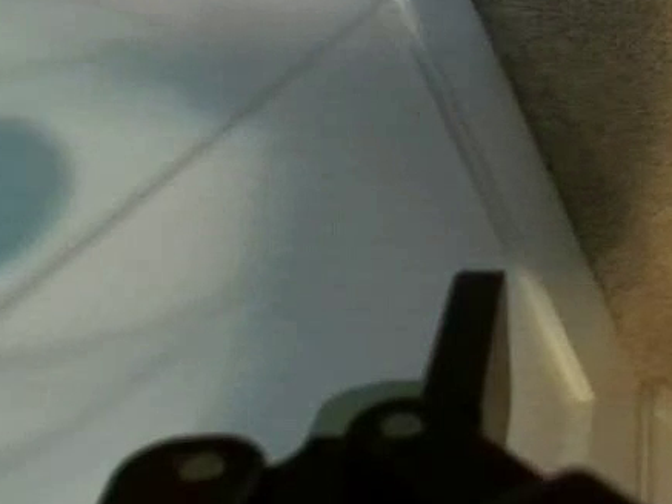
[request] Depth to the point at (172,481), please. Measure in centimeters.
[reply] 11.3
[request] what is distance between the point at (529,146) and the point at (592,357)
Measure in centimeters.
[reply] 22.8
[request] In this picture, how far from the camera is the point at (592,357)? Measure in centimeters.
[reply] 111.3
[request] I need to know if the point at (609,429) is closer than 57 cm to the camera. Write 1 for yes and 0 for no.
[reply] 0
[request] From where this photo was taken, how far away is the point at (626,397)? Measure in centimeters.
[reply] 113.1
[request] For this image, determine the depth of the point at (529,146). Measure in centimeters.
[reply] 104.9
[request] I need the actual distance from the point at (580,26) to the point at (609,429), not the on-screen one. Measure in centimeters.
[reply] 38.5
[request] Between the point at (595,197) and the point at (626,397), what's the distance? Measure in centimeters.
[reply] 20.8
